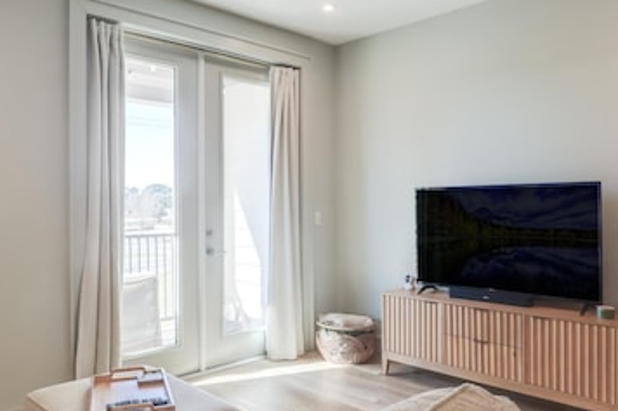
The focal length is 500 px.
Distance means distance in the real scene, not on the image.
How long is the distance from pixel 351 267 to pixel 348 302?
1.05 ft

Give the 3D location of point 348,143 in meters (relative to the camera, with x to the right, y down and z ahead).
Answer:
(0.34, -0.56, 4.55)

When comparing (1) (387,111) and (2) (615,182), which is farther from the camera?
(1) (387,111)

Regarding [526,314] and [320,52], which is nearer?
[526,314]

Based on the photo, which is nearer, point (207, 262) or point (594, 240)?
point (594, 240)

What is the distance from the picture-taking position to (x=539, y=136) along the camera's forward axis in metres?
3.40

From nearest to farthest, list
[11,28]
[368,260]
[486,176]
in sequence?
[11,28] < [486,176] < [368,260]

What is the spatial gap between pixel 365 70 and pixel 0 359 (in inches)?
135

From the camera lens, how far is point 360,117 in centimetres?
444

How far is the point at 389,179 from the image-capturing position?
4220mm

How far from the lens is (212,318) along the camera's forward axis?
378cm

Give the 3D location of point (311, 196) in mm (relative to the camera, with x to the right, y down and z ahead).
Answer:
(17, -72, 4381)

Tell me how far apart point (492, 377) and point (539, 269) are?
0.73 meters

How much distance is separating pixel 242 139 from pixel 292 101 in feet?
1.77

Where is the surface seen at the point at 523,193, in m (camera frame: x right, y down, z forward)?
(1.33, -0.07, 3.18)

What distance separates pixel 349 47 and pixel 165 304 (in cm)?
271

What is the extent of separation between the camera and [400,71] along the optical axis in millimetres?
4145

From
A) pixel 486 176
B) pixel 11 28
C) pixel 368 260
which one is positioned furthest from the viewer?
pixel 368 260

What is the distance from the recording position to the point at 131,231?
3.38 metres

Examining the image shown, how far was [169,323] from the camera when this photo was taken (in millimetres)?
3578

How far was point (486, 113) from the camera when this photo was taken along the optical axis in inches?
144

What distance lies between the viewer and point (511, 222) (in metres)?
3.23

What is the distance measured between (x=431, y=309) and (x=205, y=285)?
1642mm
